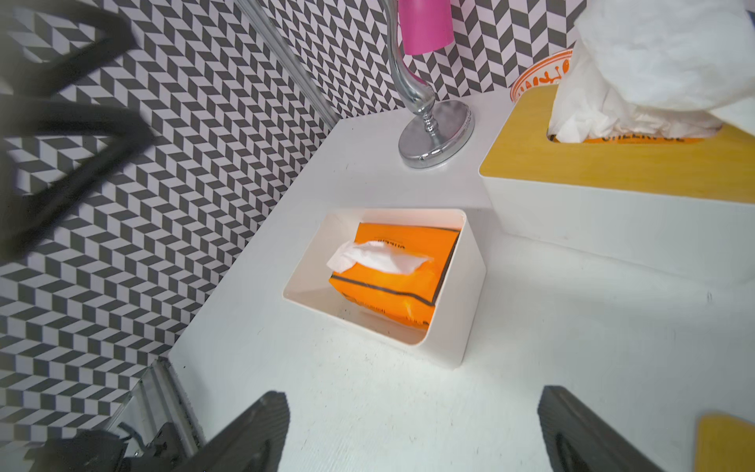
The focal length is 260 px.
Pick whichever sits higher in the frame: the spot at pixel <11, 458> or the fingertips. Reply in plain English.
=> The fingertips are higher in the frame.
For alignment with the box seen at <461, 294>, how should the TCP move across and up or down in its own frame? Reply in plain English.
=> Move the gripper 0.064m to the right and 0.067m down.
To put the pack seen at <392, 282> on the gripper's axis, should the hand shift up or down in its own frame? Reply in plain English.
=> Move down.
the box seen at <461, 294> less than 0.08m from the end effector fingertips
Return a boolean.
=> False
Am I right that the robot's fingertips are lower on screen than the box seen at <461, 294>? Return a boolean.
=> True.
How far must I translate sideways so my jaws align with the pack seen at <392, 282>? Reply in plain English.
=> About 0.003m to the left, I think.
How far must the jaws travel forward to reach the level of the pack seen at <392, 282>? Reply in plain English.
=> The pack seen at <392, 282> is 0.161m ahead.
